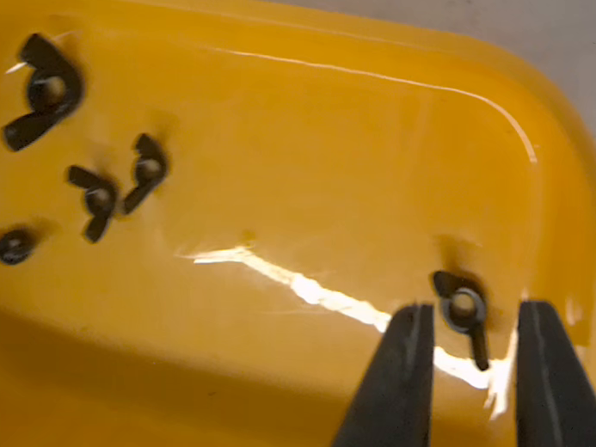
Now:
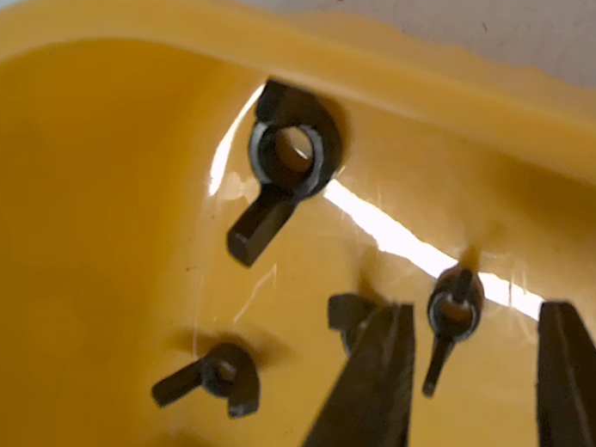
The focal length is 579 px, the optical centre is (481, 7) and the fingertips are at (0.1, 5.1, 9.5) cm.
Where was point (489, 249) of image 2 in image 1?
[171, 133]
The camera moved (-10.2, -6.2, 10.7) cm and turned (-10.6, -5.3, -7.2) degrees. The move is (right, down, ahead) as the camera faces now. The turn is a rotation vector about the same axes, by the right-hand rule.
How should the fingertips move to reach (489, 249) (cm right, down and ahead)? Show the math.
Match in image 1: (171, 133)
Lens distortion: small
Without the rotation = (171, 133) rotated by (10.6, 5.3, 7.2) degrees = (235, -13)
Shift in y = -13 - 249 = -262 px
Pixels from centre = -13 - 7 = -20 px
Depth = (focal length * move down - pixels from centre * move ahead) / shift = (579 * (-6.2) - (-20) * 10.7) / (-262) = (-3589.8 - (-214)) / (-262) = -3375.8 / (-262) = 12.9 cm
Right of the camera ≈ 0.2 cm
Down from the camera ≈ 5.0 cm
Offset = (right, down, depth) - fingertips = (0.2, 5.0, 12.9) - (0.1, 5.1, 9.5) = (0.1, -0.1, 3.4) cm
Would closing now pinch that exact spot? no
